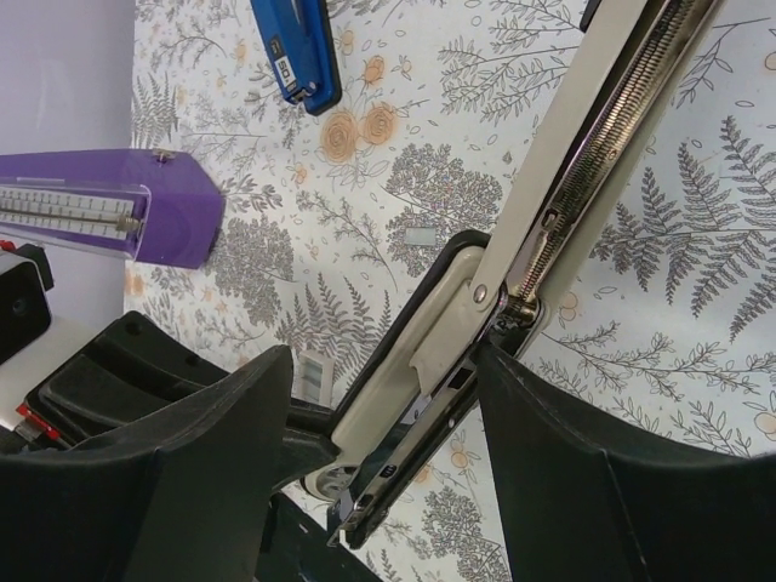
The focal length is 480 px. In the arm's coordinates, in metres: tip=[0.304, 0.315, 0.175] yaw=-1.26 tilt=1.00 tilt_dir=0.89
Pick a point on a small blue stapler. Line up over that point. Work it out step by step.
Small blue stapler: at (295, 27)
Going straight down, the gripper lands at: (427, 346)
Gap right in the picture: about -0.190 m
Gap up in the picture: about 0.197 m
Picture right, in the arm's axes = (cos(yaw), sin(yaw)) = (cos(-1.26), sin(-1.26)) = (0.306, -0.952)
Picture up, in the arm's axes = (-sin(yaw), cos(yaw)) = (0.952, 0.306)
Move = gap right * picture right + gap up * picture up = -0.190 * (0.306, -0.952) + 0.197 * (0.952, 0.306) = (0.129, 0.241) m
Goal = tip + move = (0.304, 0.315) + (0.129, 0.241) = (0.433, 0.556) m
Length of the move = sqrt(0.129^2 + 0.241^2) = 0.273 m
Lined up already (within 0.02 m)? 0.273 >= 0.02, so no
